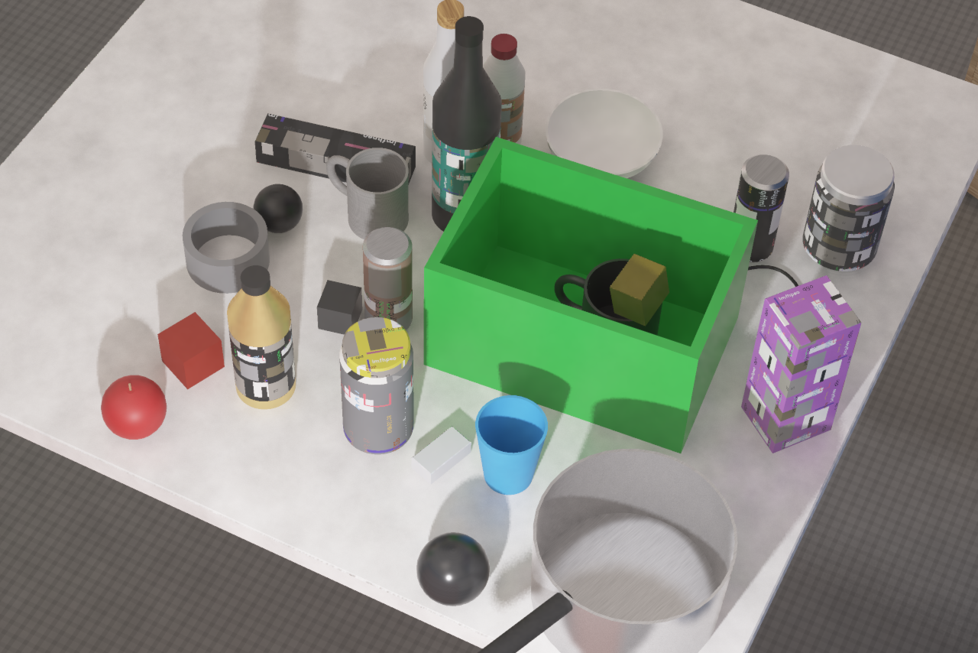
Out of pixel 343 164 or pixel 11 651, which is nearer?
pixel 343 164

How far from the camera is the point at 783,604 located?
10.023ft

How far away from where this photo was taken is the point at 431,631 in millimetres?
3010

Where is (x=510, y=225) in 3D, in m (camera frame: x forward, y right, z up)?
(2.319, 0.024, 0.115)

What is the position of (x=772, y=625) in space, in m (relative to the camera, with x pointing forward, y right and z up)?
(3.033, 0.421, -0.443)

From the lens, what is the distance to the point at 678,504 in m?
2.10

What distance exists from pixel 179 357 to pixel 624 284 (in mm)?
481

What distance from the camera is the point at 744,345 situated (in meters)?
2.28

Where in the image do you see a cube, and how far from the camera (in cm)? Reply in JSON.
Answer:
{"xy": [339, 307], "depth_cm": 224.9}

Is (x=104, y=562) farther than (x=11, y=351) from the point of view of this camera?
Yes

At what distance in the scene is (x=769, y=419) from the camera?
2.17m

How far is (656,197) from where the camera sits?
218.7cm

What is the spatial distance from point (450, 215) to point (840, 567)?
3.513 ft

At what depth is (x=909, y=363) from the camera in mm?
3334

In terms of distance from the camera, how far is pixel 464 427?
2205 millimetres

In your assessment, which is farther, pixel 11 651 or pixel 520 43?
pixel 11 651

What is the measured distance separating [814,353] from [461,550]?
40.8 centimetres

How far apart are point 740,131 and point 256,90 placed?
59.2cm

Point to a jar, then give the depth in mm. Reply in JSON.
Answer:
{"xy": [377, 385], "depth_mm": 2073}
